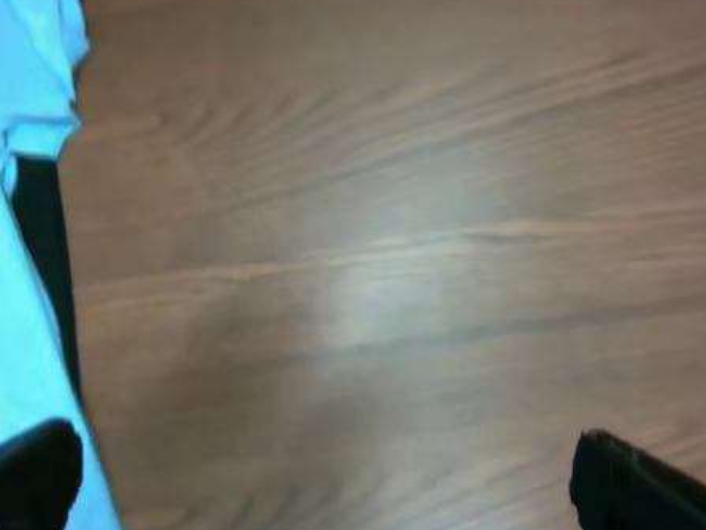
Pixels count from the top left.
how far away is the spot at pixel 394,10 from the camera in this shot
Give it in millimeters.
400 mm
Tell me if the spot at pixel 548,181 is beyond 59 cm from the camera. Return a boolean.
False
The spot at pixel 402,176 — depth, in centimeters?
38.5 cm
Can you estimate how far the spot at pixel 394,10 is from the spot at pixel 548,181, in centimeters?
17.7 cm
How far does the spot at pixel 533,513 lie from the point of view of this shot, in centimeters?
36.5 cm
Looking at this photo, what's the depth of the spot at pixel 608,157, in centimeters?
39.8 cm
